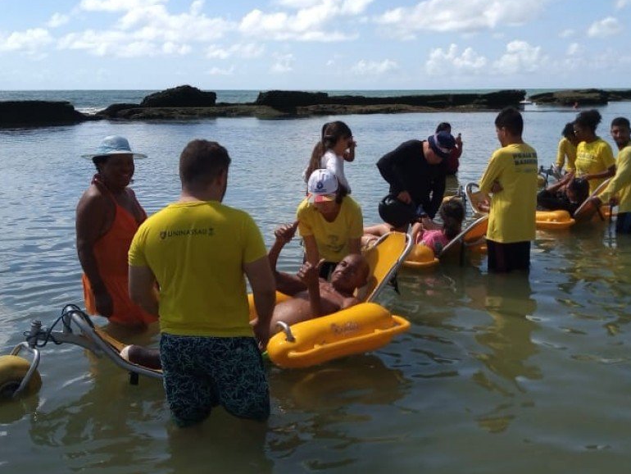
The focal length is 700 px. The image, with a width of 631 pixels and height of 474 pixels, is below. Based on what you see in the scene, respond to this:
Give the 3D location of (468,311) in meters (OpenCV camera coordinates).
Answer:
(1.51, 0.73, 6.91)

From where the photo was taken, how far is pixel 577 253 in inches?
357

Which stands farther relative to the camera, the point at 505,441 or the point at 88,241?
the point at 88,241

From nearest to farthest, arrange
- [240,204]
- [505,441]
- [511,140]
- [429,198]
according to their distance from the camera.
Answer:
[505,441] < [511,140] < [429,198] < [240,204]

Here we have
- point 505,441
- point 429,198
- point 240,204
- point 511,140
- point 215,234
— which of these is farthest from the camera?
point 240,204

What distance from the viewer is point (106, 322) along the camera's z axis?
22.6 feet

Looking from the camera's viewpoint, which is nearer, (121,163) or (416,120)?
(121,163)

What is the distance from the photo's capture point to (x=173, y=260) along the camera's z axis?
374 centimetres

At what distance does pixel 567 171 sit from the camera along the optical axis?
38.6ft

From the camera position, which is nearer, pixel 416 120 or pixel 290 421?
pixel 290 421

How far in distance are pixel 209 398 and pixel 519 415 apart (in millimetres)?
2040

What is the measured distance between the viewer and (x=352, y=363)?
5.68 metres

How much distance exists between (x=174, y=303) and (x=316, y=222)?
8.47 ft

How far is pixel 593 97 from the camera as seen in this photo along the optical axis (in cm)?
6305

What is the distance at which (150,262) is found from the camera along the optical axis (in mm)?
3792

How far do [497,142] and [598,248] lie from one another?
20.5 meters

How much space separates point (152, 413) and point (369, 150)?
2273 cm

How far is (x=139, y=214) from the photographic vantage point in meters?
5.83

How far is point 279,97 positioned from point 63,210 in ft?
133

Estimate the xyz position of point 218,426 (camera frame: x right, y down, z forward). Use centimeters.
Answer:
(-63, 123, 472)

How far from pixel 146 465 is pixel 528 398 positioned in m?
2.56

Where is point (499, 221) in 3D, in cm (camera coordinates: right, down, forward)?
(202, -17, 761)

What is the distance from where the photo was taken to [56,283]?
8.38 meters
